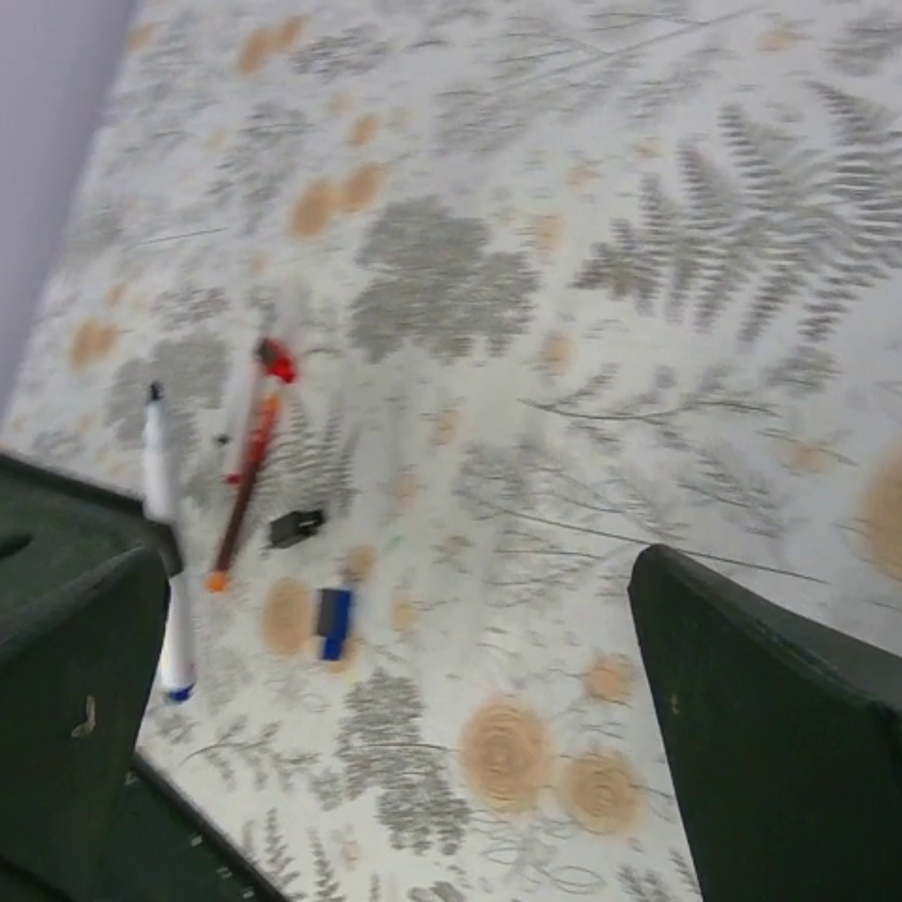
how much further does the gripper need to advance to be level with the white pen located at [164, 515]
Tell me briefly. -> 4.2 centimeters along the approach axis.
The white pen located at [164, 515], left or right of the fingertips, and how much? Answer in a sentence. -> That's 6.1 centimeters left.
